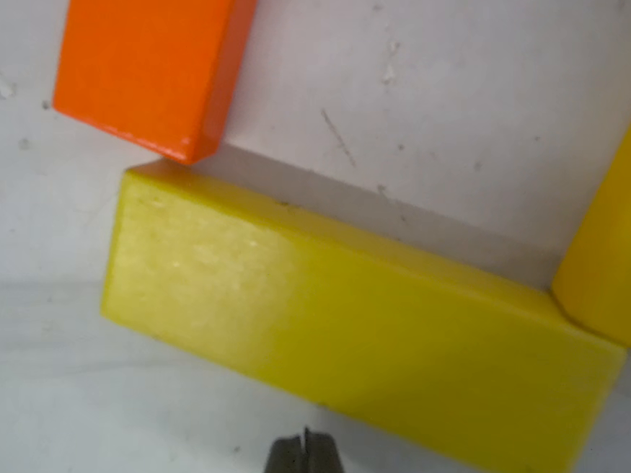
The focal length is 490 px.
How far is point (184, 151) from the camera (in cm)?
8.7
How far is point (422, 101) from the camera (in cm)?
9.0
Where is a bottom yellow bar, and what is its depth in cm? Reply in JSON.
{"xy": [355, 334], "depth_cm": 8.5}
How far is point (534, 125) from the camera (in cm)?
8.7
